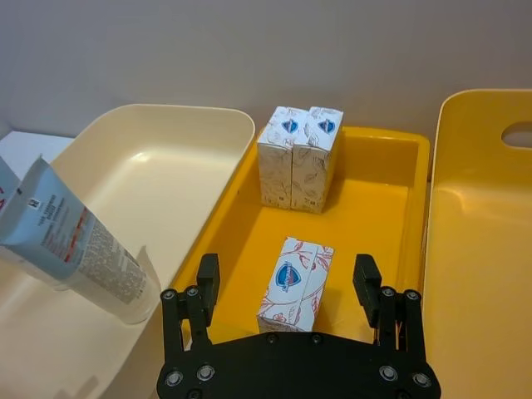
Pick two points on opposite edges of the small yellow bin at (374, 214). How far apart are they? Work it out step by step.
Actual size ≈ 18.4 cm
Edges: (200, 235), (422, 233)
Apparent size = √((422 - 200)² + (235 - 233)²) = 222 px
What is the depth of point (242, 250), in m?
0.352
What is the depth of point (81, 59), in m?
0.432
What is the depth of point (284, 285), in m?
0.210
